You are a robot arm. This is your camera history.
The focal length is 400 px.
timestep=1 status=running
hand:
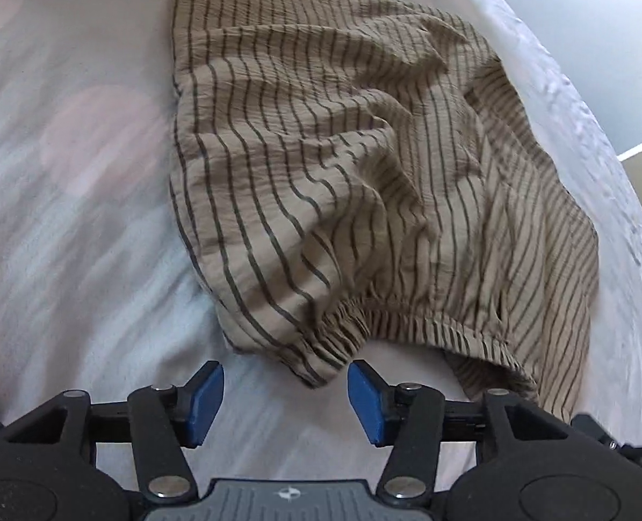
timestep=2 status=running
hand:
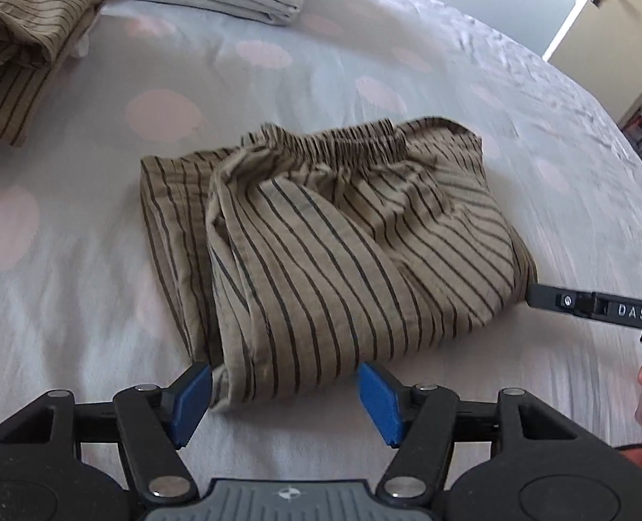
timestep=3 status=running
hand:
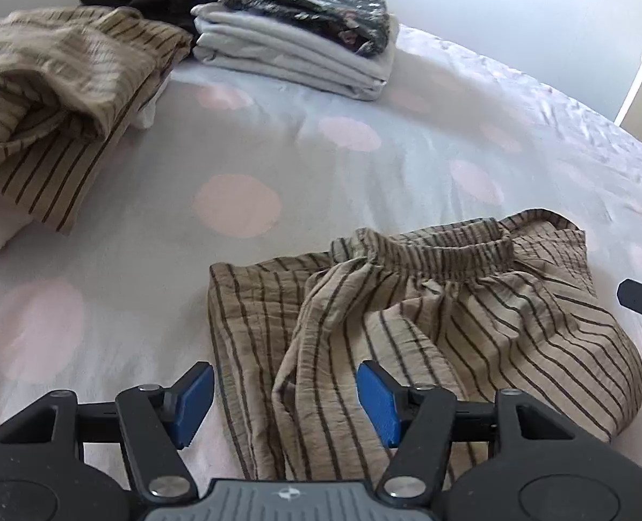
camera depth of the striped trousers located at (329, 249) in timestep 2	23cm.
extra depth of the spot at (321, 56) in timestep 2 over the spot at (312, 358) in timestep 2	27cm.
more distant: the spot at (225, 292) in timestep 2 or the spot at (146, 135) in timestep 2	The spot at (146, 135) in timestep 2.
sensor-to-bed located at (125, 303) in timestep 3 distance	22cm.
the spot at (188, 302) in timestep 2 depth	21cm.
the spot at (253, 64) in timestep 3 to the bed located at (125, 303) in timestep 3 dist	38cm.
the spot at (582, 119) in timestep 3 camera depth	86cm.
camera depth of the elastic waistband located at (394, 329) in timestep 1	24cm.
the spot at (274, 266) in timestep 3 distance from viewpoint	25cm.
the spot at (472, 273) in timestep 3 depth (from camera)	26cm.
